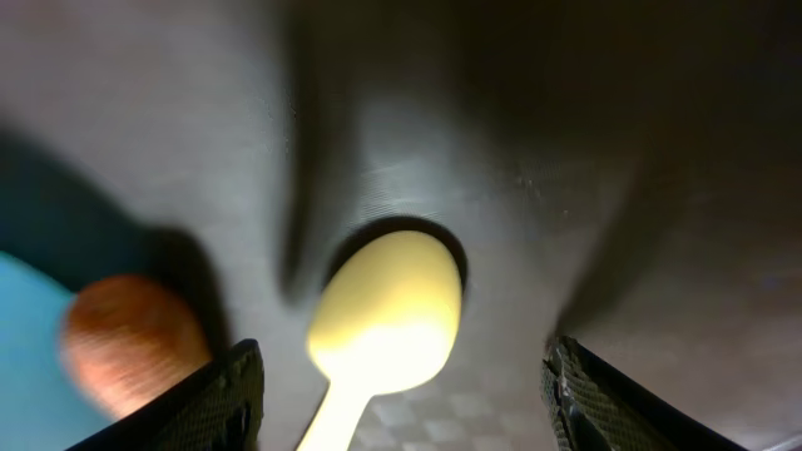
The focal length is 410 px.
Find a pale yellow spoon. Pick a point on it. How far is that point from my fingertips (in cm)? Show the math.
Where the fingertips would meet: at (396, 373), depth ≈ 9.5 cm
Pale yellow spoon: at (385, 323), depth ≈ 8.0 cm
Forward = object depth - fingertip depth = 8.0 - 9.5 = -1.5 cm
Right of the fingertips ≈ -0.2 cm
Down from the fingertips ≈ -1.5 cm
Total distance = √(forward² + right² + down²) = √((-1.5)² + (-0.2)² + (-1.5)²) = 2.1 cm
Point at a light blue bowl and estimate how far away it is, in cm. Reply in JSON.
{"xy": [29, 311], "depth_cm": 10.1}
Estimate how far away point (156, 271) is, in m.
0.104
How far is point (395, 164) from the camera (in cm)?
7.9
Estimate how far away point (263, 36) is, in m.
0.068
